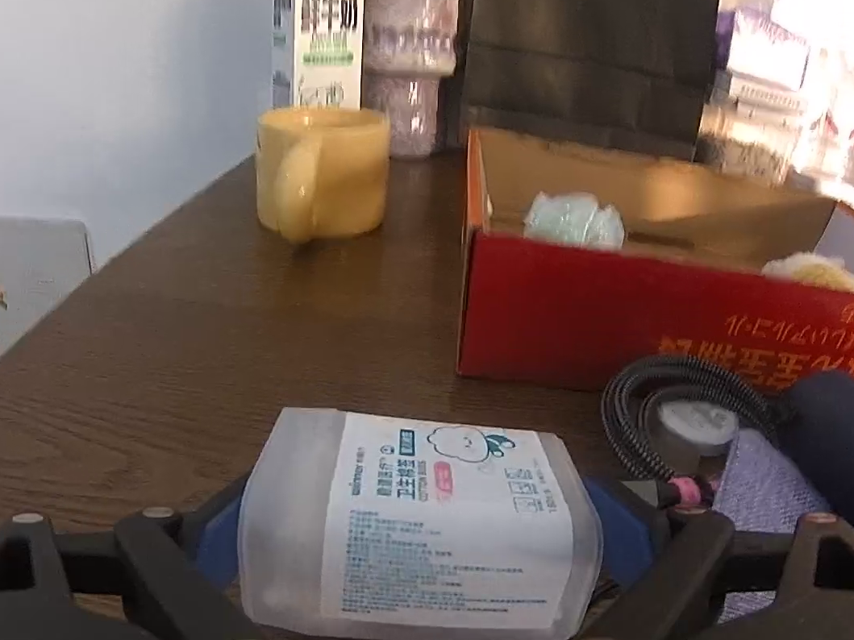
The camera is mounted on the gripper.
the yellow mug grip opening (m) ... 0.090
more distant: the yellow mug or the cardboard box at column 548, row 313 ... yellow mug
